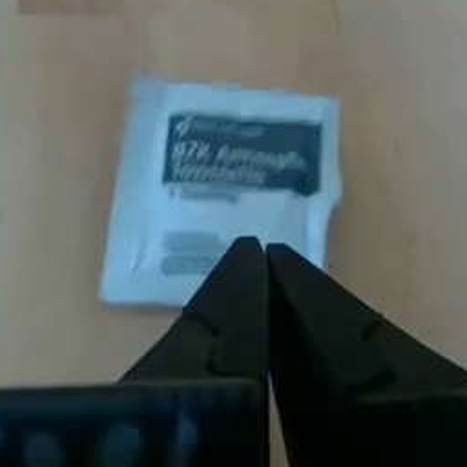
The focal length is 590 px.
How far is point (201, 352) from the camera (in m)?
0.065
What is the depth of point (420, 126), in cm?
14.4
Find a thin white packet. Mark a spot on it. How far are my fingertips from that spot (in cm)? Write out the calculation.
Where the fingertips would meet: at (271, 267), depth ≈ 11.0 cm
Thin white packet: at (230, 166), depth ≈ 13.3 cm
Forward = object depth - fingertip depth = 13.3 - 11.0 = 2.3 cm
Right of the fingertips ≈ -0.7 cm
Down from the fingertips ≈ -1.8 cm
Total distance = sqrt(forward^2 + right^2 + down^2) = sqrt(2.3^2 + (-0.7)^2 + (-1.8)^2) = 3.0 cm
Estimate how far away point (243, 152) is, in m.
0.135
